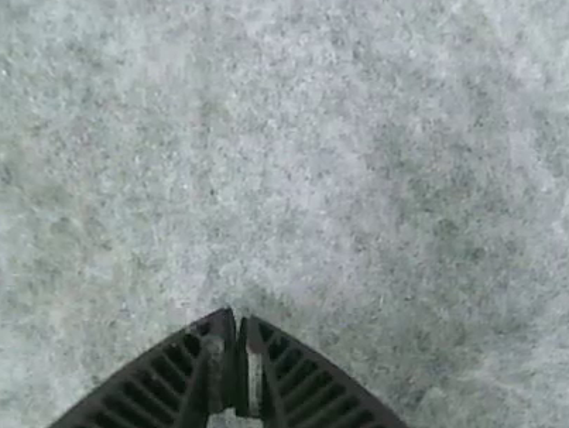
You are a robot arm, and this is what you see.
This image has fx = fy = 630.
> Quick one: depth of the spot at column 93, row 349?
about 13.5 cm
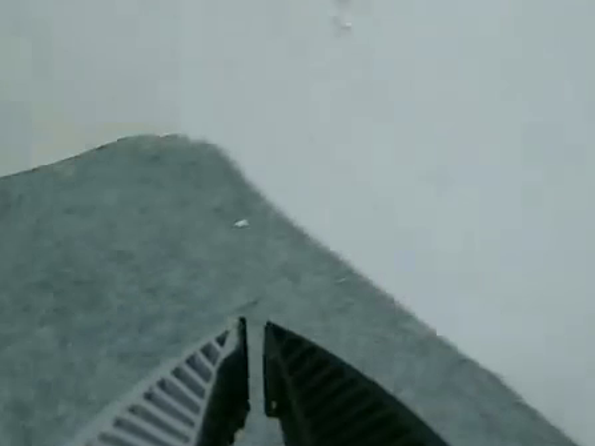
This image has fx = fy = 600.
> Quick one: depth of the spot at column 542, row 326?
about 47.6 cm
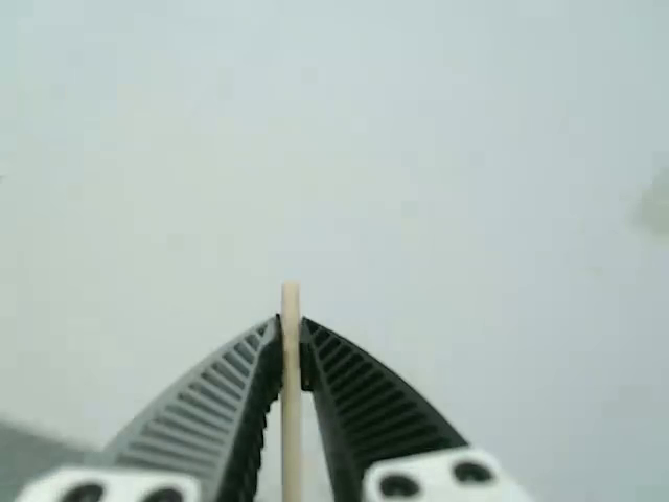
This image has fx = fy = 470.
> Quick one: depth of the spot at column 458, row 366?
about 42.2 cm
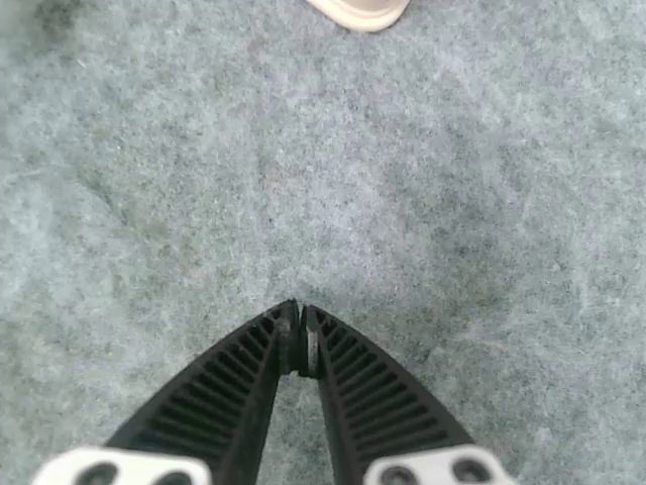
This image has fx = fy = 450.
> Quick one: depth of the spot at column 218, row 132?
about 15.0 cm
